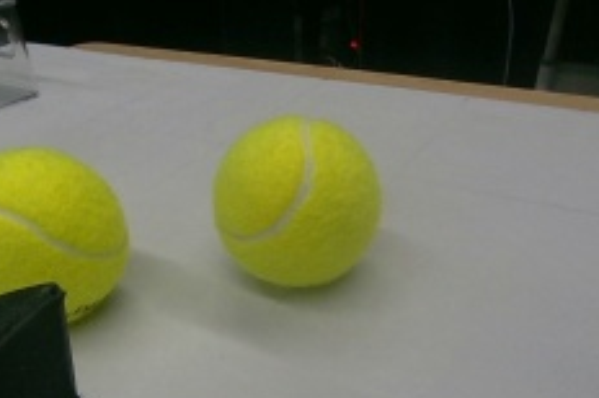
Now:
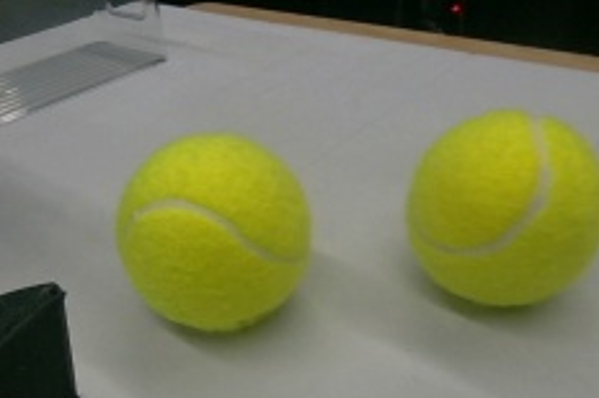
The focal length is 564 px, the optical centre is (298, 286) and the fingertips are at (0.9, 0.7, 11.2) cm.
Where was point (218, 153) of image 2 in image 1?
[22, 163]
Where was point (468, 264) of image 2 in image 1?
[258, 248]
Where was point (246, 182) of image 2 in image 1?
[48, 186]
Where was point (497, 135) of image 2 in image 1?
[271, 136]
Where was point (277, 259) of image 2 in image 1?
[83, 255]
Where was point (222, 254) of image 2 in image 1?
[26, 251]
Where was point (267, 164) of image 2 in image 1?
[72, 171]
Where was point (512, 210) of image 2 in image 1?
[283, 198]
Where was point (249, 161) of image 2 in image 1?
[52, 169]
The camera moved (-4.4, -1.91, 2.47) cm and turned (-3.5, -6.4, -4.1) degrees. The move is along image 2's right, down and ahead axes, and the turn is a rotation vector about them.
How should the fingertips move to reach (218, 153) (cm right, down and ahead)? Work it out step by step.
Match in image 1: (22, 163)
Lens distortion: small
With the camera's turn undone = (22, 163) rotated by (3.5, 6.4, 4.1) degrees = (103, 116)
Disparity in x = 103 − 218 = -115 px
Pixels from centre = 103 − 298 = -195 px
Depth = (focal length × move right − pixels from centre × move ahead) / disparity = (564 × (-4.4) − (-195) × 2.47) / (-115) = (-2481.6 − (-481.65)) / (-115) = -1999.95 / (-115) = 17.4 cm
Right of the camera = (x − centre x) × depth / focal length = (218 − 298) × 17.4 / 564 = -2.5 cm
Down from the camera = (y − centre y) × depth / focal length = (153 − 286) × 17.4 / 564 = -4.1 cm
Offset = (right, down, depth) − fingertips = (-2.5, -4.1, 17.4) − (0.9, 0.7, 11.2) = (-3.4, -4.8, 6.2) cm
Between the fingers? no
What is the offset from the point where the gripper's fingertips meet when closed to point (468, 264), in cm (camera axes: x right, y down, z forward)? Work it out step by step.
Match in image 1: (258, 248)
Lens distortion: small
With the camera's turn undone = (258, 248) rotated by (3.5, 6.4, 4.1) degrees = (325, 213)
Disparity in x = 325 − 468 = -143 px
Pixels from centre = 325 − 298 = 27 px
Depth = (focal length × move right − pixels from centre × move ahead) / disparity = (564 × (-4.4) − 27 × 2.47) / (-143) = (-2481.6 − 66.69) / (-143) = -2548.29 / (-143) = 17.8 cm
Right of the camera = (x − centre x) × depth / focal length = (468 − 298) × 17.8 / 564 = 5.4 cm
Down from the camera = (y − centre y) × depth / focal length = (264 − 286) × 17.8 / 564 = -0.7 cm
Offset = (right, down, depth) − fingertips = (5.4, -0.7, 17.8) − (0.9, 0.7, 11.2) = (4.5, -1.4, 6.6) cm
Between the fingers? no
